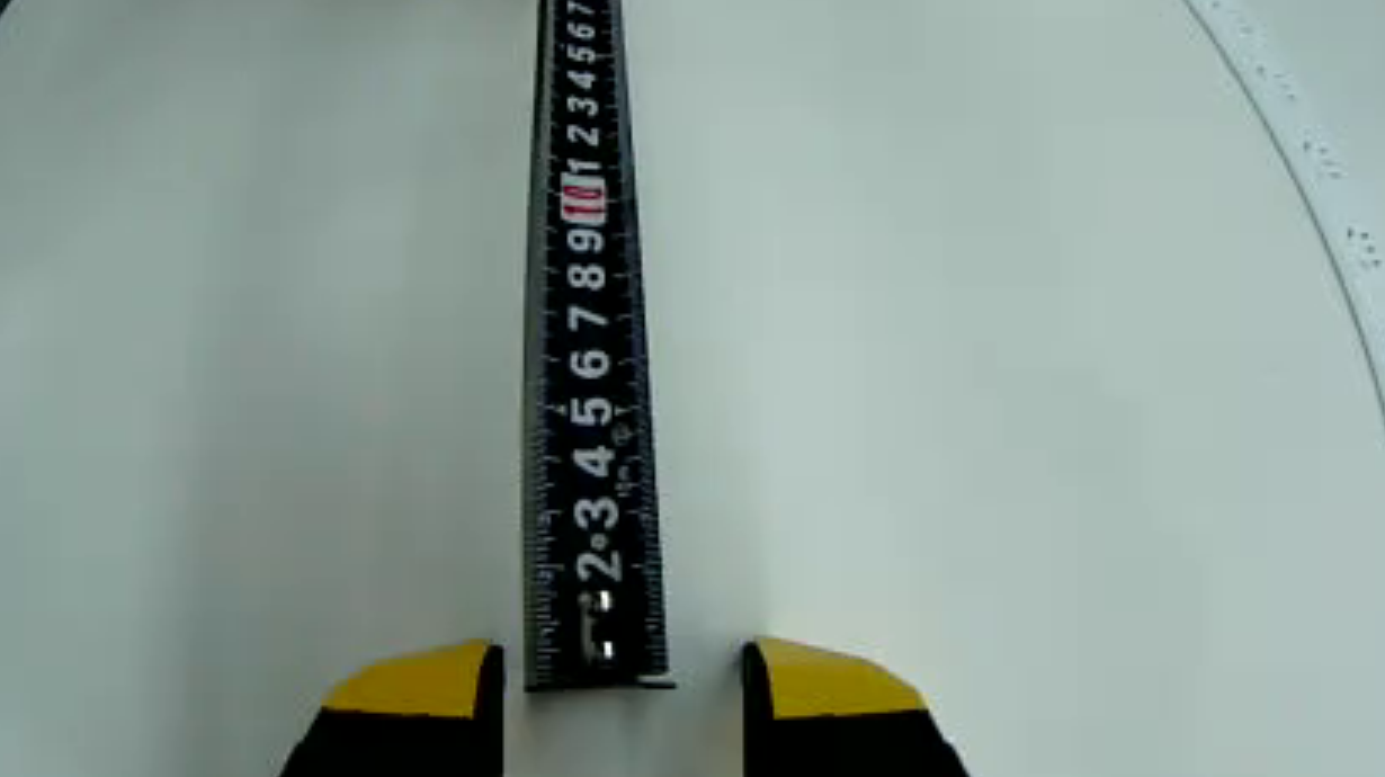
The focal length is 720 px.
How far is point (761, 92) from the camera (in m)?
0.191
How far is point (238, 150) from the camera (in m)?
0.184
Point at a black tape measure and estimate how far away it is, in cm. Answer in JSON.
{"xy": [592, 430], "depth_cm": 13.4}
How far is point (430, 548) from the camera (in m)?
0.137
